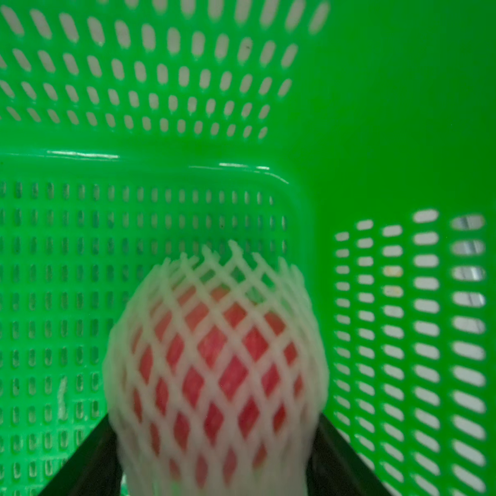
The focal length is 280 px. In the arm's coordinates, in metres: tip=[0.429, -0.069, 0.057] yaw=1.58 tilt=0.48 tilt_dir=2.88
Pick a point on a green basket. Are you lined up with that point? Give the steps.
Green basket: pixel (52, 141)
Spot straight below the gripper: (204, 370)
Offset right in the picture ≈ -0.068 m
Offset up in the picture ≈ 0.098 m
Picture right, in the arm's axes = (cos(yaw), sin(yaw)) = (cos(1.58), sin(1.58)) = (-0.009, 1.000)
Picture up, in the arm's axes = (-sin(yaw), cos(yaw)) = (-1.000, -0.009)
Move = offset right · picture right + offset up · picture up = -0.068 · (-0.009, 1.000) + 0.098 · (-1.000, -0.009) = (-0.097, -0.069) m
New position = tip + move = (0.429, -0.069) + (-0.097, -0.069) = (0.332, -0.138) m
Distance to move = √((-0.097)² + (-0.069)²) = 0.119 m
Lined up (within 0.02 m)? 0.119 ≥ 0.02, so no
